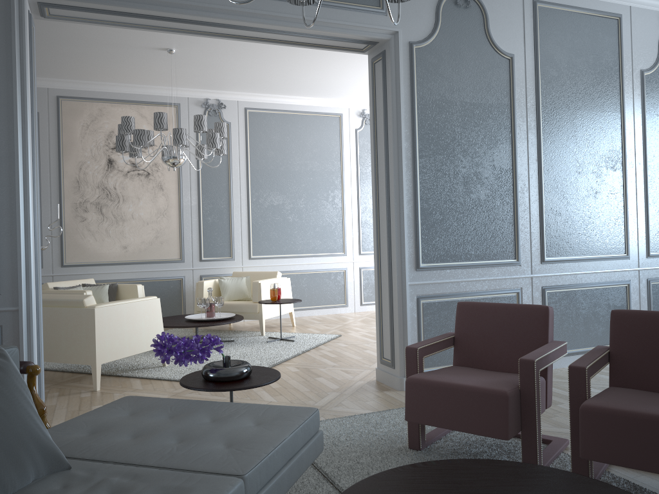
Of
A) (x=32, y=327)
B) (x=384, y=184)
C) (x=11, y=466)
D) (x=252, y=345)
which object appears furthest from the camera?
(x=252, y=345)

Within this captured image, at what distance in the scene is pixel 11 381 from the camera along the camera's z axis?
1.44 meters

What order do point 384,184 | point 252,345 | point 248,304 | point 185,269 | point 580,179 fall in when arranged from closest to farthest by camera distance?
1. point 384,184
2. point 580,179
3. point 252,345
4. point 248,304
5. point 185,269

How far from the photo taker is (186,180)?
21.8ft

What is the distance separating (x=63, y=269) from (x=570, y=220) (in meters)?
5.03

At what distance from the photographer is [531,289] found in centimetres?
393

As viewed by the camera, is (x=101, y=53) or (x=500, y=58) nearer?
(x=500, y=58)

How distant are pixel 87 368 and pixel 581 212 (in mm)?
3892

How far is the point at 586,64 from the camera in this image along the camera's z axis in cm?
415

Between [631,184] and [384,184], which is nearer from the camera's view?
[384,184]

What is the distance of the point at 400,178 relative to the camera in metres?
3.56

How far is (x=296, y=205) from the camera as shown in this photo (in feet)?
23.4

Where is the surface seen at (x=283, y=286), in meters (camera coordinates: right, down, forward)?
(-0.50, 0.54, 6.19)

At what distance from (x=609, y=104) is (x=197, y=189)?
4390mm

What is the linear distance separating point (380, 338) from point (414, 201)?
36.5 inches

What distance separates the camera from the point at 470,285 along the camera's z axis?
3.73 meters

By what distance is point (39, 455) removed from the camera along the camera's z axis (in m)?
1.42

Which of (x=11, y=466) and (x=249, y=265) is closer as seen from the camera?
(x=11, y=466)

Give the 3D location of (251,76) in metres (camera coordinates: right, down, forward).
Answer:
(-0.85, -1.74, 6.19)

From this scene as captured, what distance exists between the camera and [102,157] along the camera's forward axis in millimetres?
6288

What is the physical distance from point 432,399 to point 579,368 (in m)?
0.58

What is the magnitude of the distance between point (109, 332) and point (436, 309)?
2.20m

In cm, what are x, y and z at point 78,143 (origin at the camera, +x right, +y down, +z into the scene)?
(-273, -102, 620)
